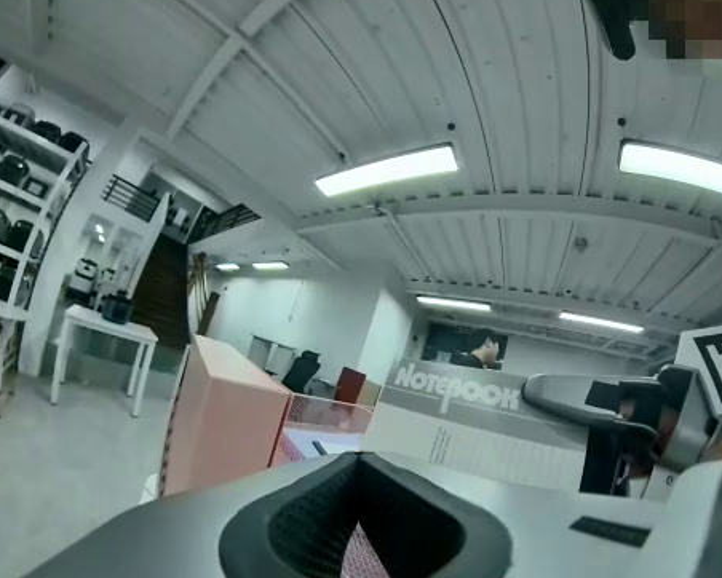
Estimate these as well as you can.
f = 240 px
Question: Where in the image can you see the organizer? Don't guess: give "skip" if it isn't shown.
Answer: x=222, y=422

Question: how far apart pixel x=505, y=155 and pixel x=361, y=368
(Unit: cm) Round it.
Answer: 305 centimeters.

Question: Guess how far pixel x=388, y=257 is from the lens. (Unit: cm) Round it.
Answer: 382 centimeters.

